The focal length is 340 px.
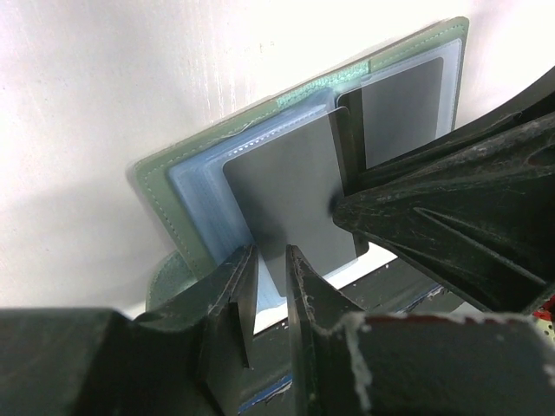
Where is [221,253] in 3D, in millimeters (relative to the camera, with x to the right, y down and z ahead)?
(-25, 18, 143)

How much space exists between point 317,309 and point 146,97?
0.082 m

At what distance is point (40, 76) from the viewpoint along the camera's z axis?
89mm

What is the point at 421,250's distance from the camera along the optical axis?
14.2cm

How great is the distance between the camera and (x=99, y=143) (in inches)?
4.11

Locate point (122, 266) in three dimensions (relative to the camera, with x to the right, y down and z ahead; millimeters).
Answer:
(-61, 21, 129)

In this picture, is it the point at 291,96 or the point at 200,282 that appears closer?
the point at 200,282

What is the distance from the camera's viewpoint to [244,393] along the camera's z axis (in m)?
0.221

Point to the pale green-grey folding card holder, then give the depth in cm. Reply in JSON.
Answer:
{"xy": [160, 185], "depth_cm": 12.0}

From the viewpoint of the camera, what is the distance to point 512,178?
0.110m

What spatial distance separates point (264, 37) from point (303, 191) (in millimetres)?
61

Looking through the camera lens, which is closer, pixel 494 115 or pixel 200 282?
pixel 200 282

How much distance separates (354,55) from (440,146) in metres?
0.052

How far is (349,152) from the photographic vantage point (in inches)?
5.93

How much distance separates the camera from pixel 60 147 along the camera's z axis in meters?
0.099

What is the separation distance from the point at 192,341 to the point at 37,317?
0.021 meters

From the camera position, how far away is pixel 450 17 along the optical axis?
0.514ft
